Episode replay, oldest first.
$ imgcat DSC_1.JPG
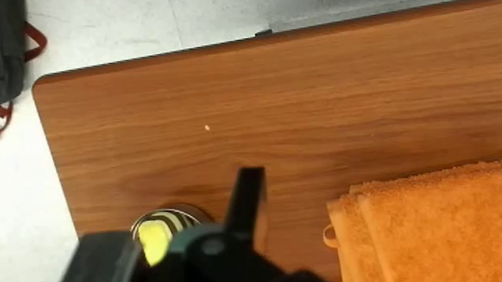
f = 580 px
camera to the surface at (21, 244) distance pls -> Close to 1.716 metres.
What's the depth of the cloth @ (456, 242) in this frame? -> Its depth is about 0.522 metres.
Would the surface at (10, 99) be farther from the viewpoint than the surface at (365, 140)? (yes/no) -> yes
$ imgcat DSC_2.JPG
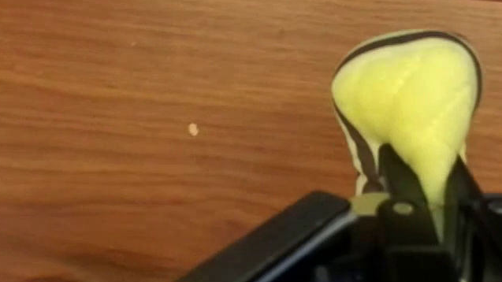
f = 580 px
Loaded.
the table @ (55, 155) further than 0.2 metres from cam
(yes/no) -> yes
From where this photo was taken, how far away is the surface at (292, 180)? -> I'd estimate 0.263 metres.
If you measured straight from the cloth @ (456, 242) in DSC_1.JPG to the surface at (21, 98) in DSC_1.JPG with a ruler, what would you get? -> About 1.312 metres apart.
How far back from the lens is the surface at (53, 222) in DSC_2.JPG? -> The surface at (53, 222) in DSC_2.JPG sits about 0.282 metres away.
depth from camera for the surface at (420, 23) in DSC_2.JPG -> It's 0.249 metres away.
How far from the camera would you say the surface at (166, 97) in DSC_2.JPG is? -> The surface at (166, 97) in DSC_2.JPG sits about 0.269 metres away.
